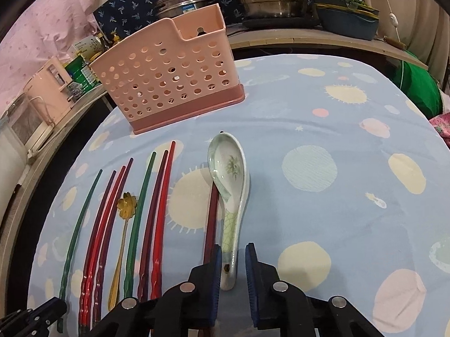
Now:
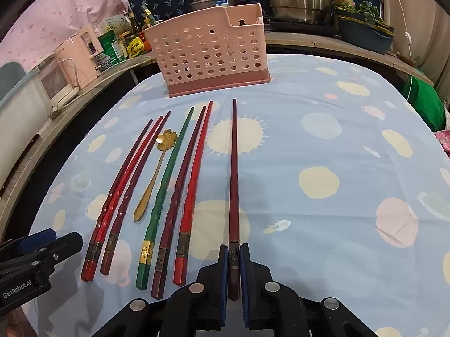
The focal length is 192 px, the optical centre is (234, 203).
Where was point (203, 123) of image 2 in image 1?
[164, 177]
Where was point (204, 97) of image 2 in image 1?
[169, 134]
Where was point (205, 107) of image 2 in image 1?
[167, 151]
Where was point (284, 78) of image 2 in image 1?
[260, 93]
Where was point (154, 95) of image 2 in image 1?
[121, 132]
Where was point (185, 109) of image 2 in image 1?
[147, 154]
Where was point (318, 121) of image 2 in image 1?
[305, 161]
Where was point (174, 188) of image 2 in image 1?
[140, 275]
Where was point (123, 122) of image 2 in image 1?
[91, 170]
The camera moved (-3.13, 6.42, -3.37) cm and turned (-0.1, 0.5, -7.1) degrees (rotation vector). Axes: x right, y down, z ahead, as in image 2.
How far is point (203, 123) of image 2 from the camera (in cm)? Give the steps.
Match in image 1: (164, 177)
Lens distortion: too large to triangulate
Depth ~ 21.8 cm
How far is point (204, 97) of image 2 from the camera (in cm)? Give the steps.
Match in image 1: (169, 134)
Lens distortion: too large to triangulate
Depth ~ 26.5 cm
